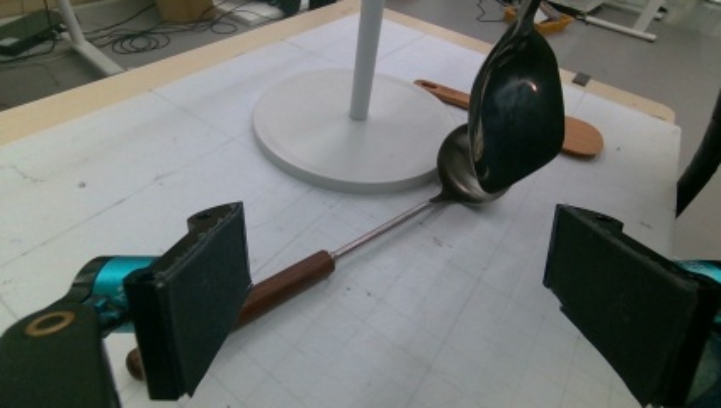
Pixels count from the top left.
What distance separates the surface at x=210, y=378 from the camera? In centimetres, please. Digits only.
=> 20.1
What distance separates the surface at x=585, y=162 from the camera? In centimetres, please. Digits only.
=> 38.6
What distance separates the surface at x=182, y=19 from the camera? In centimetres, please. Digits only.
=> 191.2
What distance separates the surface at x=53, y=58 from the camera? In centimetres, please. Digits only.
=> 154.8
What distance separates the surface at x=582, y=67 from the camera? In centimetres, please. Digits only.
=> 204.8
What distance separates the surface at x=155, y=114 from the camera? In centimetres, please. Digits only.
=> 36.4
